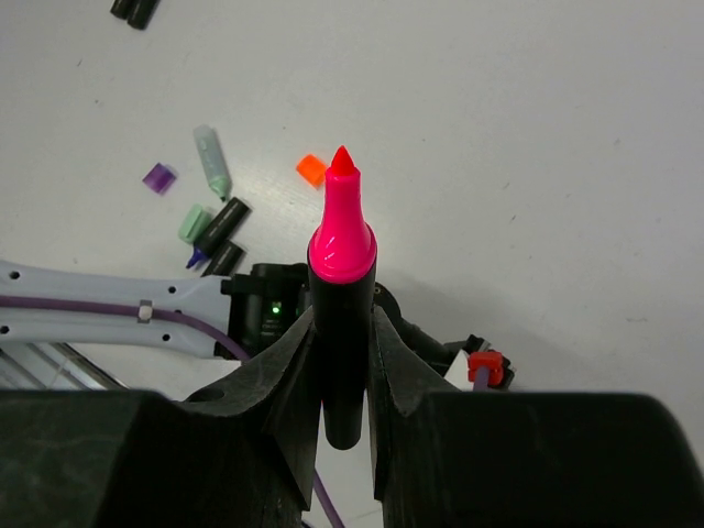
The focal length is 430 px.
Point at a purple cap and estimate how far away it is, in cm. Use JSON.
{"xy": [160, 178], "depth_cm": 52.2}
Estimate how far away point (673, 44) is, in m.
0.448
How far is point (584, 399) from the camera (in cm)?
3.3
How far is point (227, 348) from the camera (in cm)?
32.2
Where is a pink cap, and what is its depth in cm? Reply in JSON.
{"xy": [343, 244], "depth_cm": 10.1}
